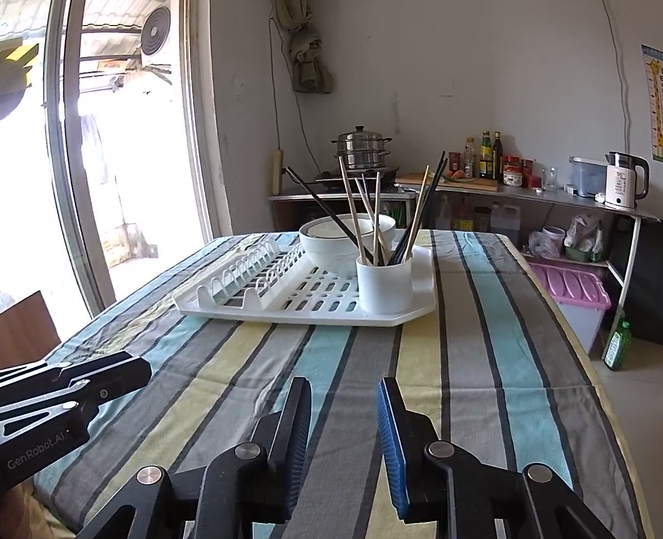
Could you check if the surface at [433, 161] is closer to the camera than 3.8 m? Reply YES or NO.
YES

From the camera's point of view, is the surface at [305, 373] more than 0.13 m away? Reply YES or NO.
YES

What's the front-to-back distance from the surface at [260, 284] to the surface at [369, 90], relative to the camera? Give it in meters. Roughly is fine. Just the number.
1.1

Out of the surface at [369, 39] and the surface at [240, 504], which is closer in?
surface at [240, 504]

